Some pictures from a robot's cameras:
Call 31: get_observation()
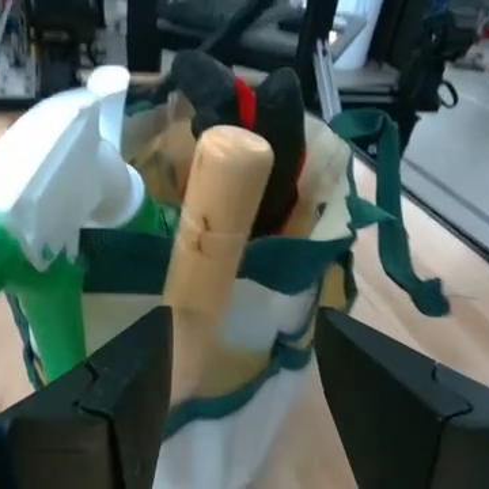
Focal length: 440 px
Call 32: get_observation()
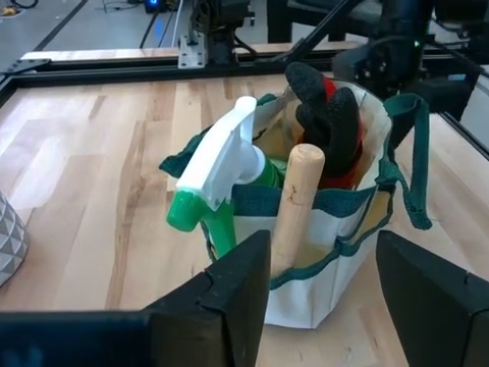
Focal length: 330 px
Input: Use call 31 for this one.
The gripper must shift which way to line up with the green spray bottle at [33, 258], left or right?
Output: left
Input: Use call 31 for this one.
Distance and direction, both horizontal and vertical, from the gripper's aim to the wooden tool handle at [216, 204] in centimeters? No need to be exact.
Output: 1 to the left, 3 up
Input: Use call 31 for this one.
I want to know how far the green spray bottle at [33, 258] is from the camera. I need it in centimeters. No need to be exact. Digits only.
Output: 10
